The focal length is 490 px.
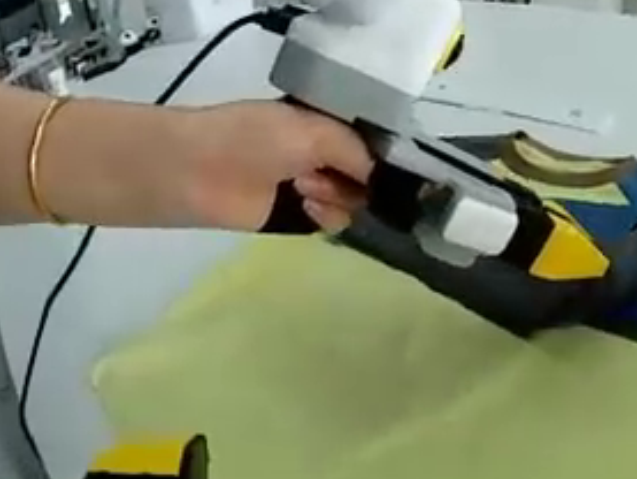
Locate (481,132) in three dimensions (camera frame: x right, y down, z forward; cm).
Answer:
(17.2, -11.5, 48.7)

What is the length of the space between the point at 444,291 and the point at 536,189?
0.456 ft

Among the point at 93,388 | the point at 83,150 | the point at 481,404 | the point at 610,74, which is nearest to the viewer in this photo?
the point at 83,150

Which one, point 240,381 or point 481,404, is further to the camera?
point 240,381

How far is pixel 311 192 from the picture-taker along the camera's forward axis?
219 millimetres

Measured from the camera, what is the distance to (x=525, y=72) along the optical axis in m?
0.60

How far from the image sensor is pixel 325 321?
32.5 cm

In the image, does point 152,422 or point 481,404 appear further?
point 152,422

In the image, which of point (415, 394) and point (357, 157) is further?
point (415, 394)

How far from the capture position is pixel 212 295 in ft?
1.24

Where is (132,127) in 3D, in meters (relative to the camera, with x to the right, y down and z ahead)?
(-0.081, -0.044, 0.189)

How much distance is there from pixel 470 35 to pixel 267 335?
0.71 meters

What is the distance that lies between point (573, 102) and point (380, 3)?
0.43 metres

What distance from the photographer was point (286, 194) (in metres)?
0.22

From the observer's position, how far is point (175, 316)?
370 millimetres

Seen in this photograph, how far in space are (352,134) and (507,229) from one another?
75 millimetres

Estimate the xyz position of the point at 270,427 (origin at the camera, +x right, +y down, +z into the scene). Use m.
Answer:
(-0.033, 0.107, 0.269)

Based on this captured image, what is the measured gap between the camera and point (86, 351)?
1.207 feet

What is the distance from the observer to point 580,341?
0.25 metres

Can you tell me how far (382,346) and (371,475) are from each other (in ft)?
0.29

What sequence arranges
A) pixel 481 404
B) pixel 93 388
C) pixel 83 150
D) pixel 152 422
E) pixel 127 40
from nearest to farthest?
1. pixel 83 150
2. pixel 481 404
3. pixel 152 422
4. pixel 93 388
5. pixel 127 40

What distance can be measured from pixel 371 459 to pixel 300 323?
11.7 centimetres

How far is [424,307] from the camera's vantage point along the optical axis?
1.014 feet
